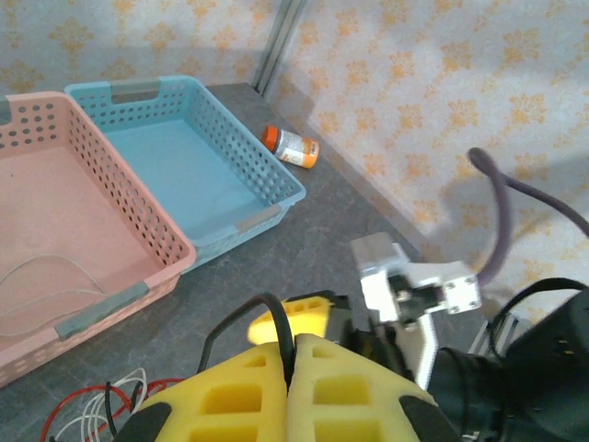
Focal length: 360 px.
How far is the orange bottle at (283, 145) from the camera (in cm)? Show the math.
Actual size ≈ 11.0 cm
Edges: (261, 138), (317, 157)
Size in the image = √((317 − 261)² + (157 − 138)²) = 59 px
Distance = focal length × actual size / size in the image = 360 × 11.0 / 59 = 67.1 cm
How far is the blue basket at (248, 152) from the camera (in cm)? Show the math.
Actual size ≈ 29.1 cm
Edges: (145, 81), (251, 238)
Size in the image = √((251 − 145)² + (238 − 81)²) = 189 px
Distance = focal length × actual size / size in the image = 360 × 29.1 / 189 = 55.4 cm
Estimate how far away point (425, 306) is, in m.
0.18
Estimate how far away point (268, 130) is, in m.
0.66
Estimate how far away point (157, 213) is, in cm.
40.3
